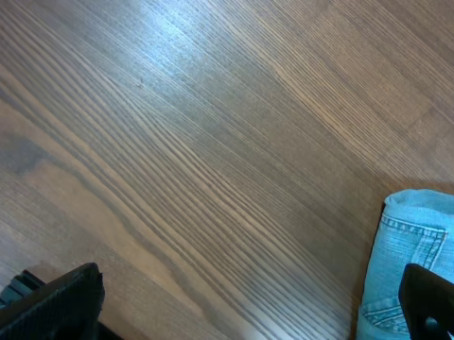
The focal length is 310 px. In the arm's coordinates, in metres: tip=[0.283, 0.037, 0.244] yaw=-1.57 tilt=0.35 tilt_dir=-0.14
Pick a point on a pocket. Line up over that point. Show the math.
Pocket: at (410, 242)
Going straight down, the gripper lands at: (241, 174)
Gap right in the image ≈ 0.180 m
Gap up in the image ≈ -0.068 m
Image right, in the arm's axes = (cos(yaw), sin(yaw)) = (cos(-1.57), sin(-1.57)) = (0.001, -1.000)
Image up, in the arm's axes = (-sin(yaw), cos(yaw)) = (1.000, 0.001)
Move = gap right × image right + gap up × image up = 0.180 × (0.001, -1.000) + (-0.068) × (1.000, 0.001) = (-0.068, -0.180) m
Target = tip + move = (0.283, 0.037) + (-0.068, -0.180) = (0.215, -0.143) m
Distance to move = √((-0.068)² + (-0.180)²) = 0.192 m
Lined up to begin with (within 0.02 m)? 0.192 ≥ 0.02, so no
